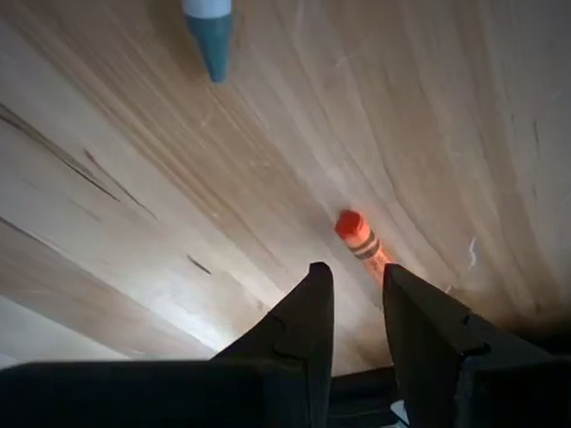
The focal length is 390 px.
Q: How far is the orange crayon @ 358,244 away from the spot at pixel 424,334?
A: 4.0 centimeters.
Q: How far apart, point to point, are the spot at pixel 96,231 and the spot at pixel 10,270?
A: 4.6 centimeters.
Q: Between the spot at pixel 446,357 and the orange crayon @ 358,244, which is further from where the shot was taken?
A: The orange crayon @ 358,244.
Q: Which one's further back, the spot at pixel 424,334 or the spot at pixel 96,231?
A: The spot at pixel 96,231.
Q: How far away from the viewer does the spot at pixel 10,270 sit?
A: 14.4 centimeters.
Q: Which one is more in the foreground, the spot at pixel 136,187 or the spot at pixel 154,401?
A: The spot at pixel 154,401.
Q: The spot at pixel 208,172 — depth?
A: 10.3 centimeters.
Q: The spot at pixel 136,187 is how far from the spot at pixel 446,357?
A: 8.7 centimeters.
